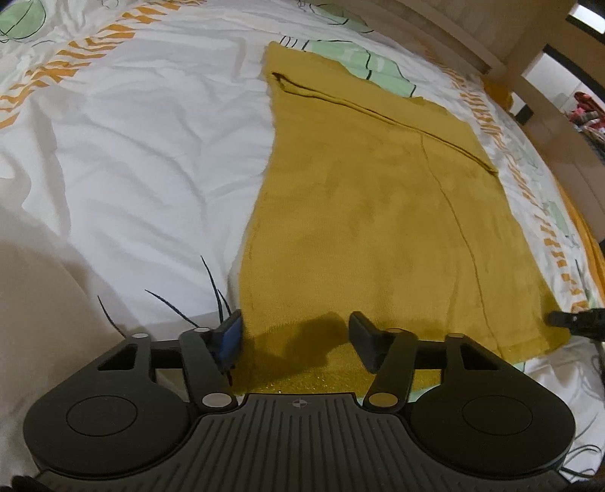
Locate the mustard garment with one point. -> <362, 212>
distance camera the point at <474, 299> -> 20.5 cm
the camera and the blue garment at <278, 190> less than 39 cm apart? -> Not found
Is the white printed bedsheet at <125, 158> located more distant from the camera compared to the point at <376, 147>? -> No
